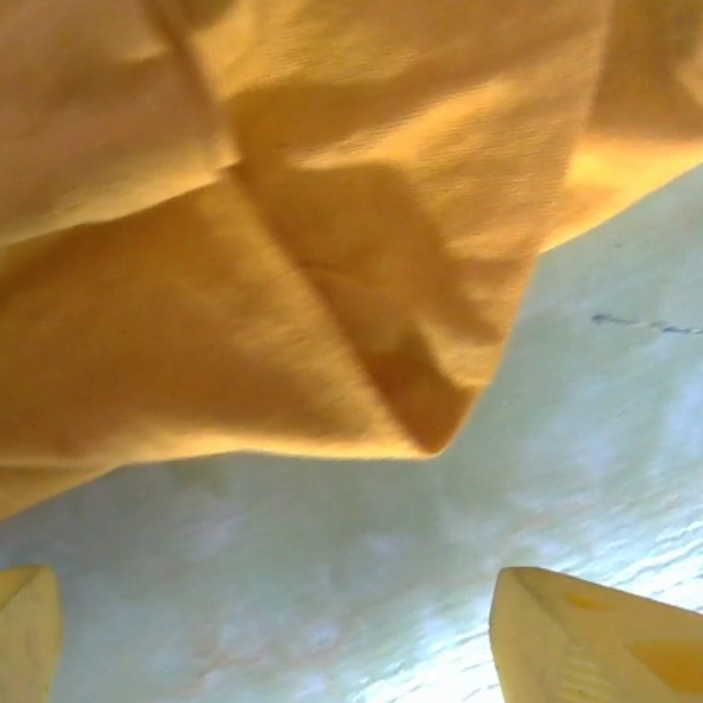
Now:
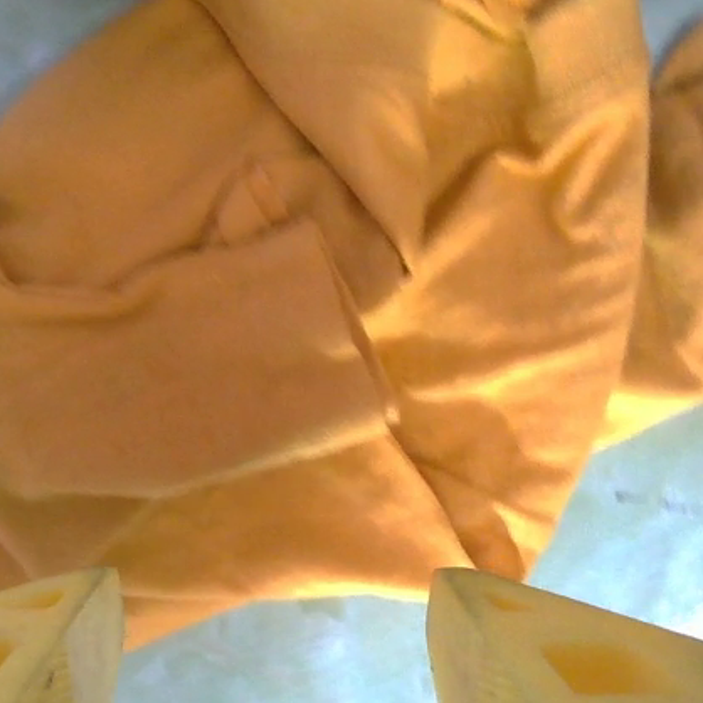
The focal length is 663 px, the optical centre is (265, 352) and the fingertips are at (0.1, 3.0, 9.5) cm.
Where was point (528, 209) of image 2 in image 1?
out of view
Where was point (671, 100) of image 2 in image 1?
out of view
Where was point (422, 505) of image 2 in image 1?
[309, 320]
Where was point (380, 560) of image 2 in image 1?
[253, 401]
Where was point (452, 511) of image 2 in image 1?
[355, 330]
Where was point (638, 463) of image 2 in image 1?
[625, 271]
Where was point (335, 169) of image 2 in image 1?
out of view
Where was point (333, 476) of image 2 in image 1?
[188, 288]
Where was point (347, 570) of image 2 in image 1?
[217, 421]
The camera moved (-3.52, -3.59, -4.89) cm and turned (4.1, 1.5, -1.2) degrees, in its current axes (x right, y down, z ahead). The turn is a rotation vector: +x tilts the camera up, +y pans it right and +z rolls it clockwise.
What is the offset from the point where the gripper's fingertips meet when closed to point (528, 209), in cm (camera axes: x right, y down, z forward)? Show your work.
Match in image 1: out of view, so can't triangulate
Estimated depth ≈ 16.6 cm
Right of the camera = (x − centre x) × depth / focal length = (528 − 265) × 16.6 / 663 = 6.6 cm
Down from the camera = (y − centre y) × depth / focal length = (209 − 352) × 16.6 / 663 = -3.6 cm
Offset = (right, down, depth) − fingertips = (6.6, -3.6, 16.6) − (0.1, 3.0, 9.5) = (6.5, -6.6, 7.1) cm
Would the fingertips close on that exact spot? no
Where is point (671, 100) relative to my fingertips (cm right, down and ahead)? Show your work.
Match in image 1: out of view, so can't triangulate
Estimated depth ≈ 17.8 cm
Right of the camera ≈ 11.1 cm
Down from the camera ≈ -6.9 cm
Offset = (right, down, depth) − fingertips = (11.1, -6.9, 17.8) − (0.1, 3.0, 9.5) = (11.0, -9.9, 8.3) cm
Would the fingertips close on that exact spot? no
